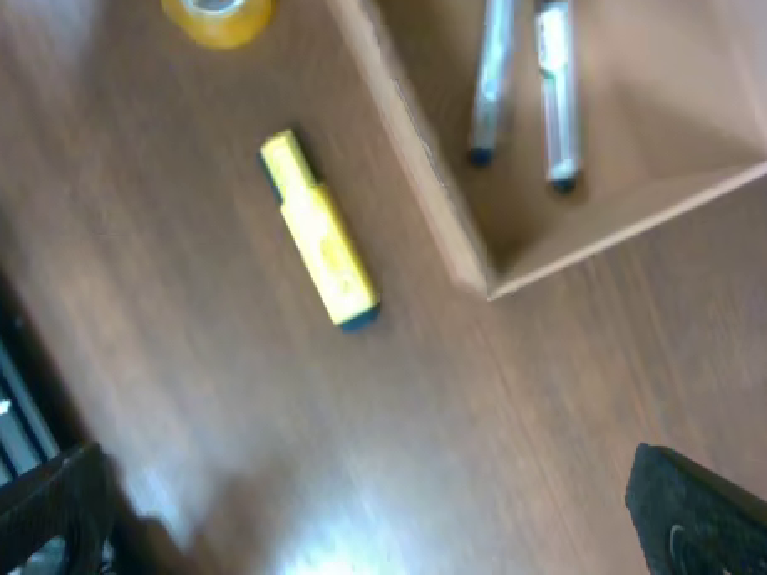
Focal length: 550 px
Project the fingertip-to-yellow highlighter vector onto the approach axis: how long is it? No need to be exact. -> 22 cm
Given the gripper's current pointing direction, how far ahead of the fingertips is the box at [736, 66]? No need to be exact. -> 18 cm
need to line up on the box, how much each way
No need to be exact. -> right by 15 cm, then up by 6 cm
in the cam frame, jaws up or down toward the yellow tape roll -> up
